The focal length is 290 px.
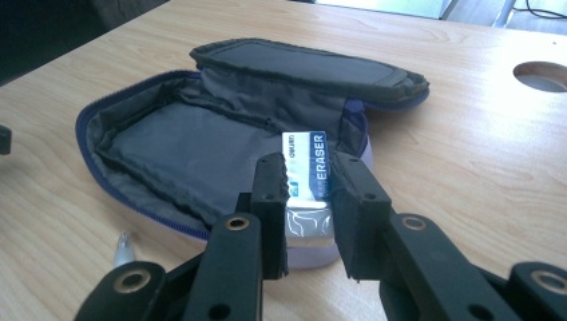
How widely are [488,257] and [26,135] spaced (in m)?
0.407

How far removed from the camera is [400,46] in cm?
32.2

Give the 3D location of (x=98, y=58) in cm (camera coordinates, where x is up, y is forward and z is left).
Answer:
(14.0, 39.2, 25.0)

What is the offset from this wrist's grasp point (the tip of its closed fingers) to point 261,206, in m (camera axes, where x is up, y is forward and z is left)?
(-0.003, -0.038, 0.014)

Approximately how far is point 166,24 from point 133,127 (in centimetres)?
26.3

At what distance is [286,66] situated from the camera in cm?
25.1

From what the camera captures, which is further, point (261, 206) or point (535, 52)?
point (535, 52)

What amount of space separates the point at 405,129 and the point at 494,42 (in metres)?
0.175

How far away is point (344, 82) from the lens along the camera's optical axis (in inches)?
8.02

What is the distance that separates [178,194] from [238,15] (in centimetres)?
33.6

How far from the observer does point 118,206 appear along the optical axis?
0.218m

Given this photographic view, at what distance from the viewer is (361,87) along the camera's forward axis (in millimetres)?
198

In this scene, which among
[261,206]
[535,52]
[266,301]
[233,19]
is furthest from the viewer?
[233,19]

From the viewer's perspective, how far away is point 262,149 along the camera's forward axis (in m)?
0.228

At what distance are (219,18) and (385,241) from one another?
0.448 m

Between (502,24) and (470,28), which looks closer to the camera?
(470,28)

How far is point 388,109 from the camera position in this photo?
7.90 inches

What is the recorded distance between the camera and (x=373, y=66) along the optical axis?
25.2 cm

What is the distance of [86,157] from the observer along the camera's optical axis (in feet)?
0.640

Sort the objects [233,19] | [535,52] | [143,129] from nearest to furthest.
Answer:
[143,129] → [535,52] → [233,19]

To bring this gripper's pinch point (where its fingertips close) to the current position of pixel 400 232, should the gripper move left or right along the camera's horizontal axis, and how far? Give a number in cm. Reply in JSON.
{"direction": "right", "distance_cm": 1.8}

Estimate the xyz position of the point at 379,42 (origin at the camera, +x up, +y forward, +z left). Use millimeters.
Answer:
(137, 334, -112)

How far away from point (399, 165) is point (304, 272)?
10.5 centimetres

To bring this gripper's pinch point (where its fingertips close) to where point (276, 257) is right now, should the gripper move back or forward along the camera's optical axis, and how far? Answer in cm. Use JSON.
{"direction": "back", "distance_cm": 3.5}

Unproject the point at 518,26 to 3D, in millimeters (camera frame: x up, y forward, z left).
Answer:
(689, 1469, -1202)

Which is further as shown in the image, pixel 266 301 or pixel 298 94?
pixel 298 94

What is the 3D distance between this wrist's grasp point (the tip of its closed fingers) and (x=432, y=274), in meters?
0.063
